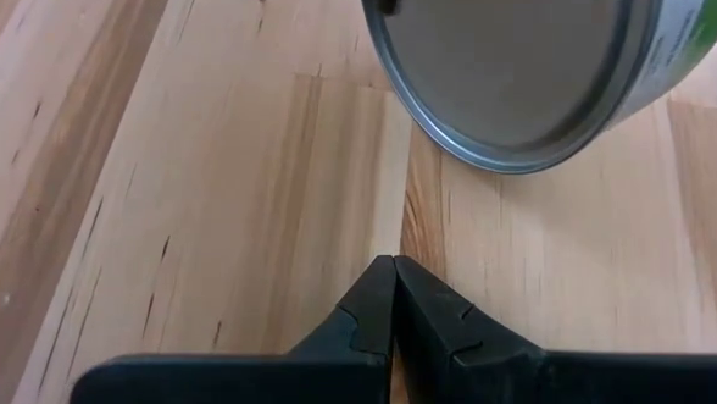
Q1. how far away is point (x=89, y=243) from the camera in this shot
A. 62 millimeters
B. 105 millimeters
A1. B.

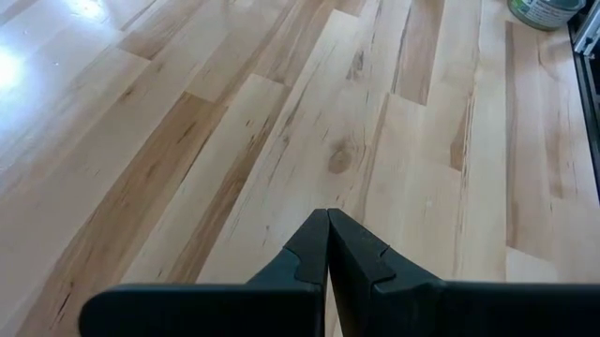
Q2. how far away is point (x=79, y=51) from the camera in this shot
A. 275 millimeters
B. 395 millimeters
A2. A.

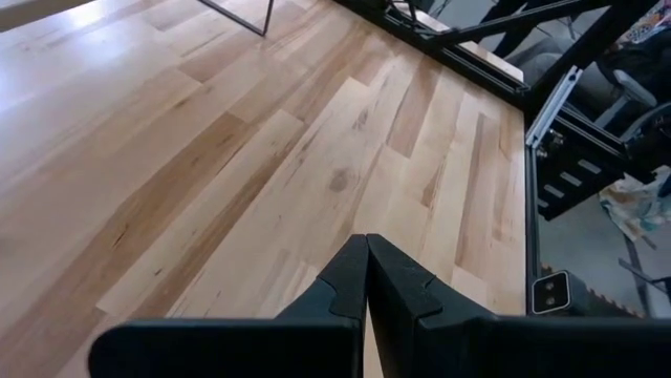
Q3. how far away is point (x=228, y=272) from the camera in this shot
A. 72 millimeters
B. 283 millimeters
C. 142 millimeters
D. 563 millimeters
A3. B.

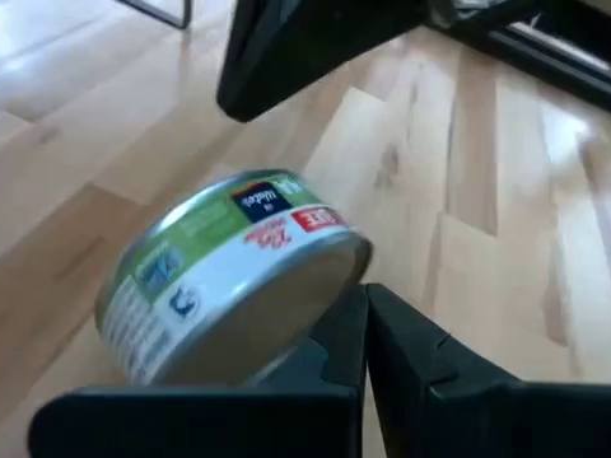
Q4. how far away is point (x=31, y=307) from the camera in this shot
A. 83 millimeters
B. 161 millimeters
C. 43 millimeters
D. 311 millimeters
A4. B.

